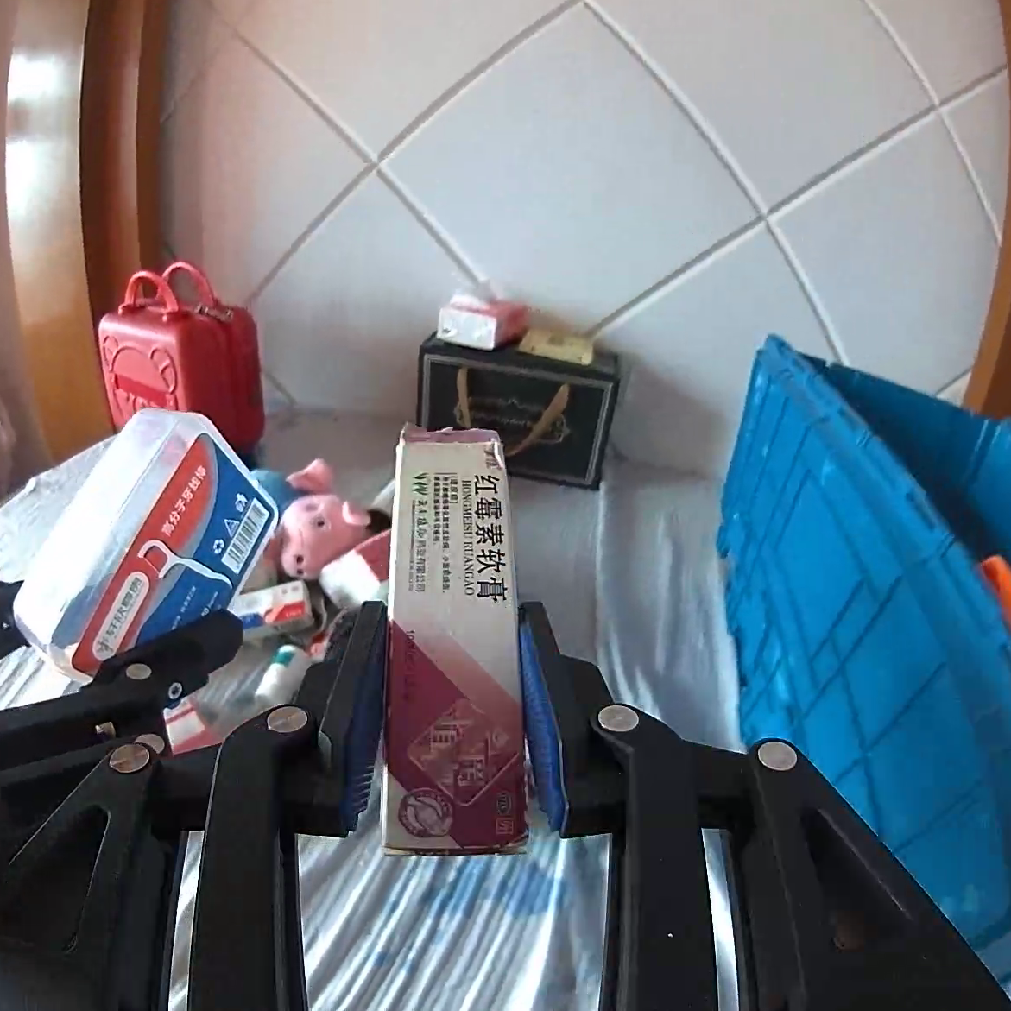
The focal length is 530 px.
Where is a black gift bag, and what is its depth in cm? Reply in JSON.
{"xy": [520, 416], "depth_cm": 71.2}
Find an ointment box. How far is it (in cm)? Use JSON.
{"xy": [451, 640], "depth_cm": 9.9}
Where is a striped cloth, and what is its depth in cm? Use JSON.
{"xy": [653, 580], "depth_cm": 58.1}
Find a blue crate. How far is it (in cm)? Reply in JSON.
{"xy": [895, 580], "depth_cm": 18.7}
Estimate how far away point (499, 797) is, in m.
0.083
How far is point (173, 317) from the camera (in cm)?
61.6
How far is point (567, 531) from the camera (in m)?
0.657
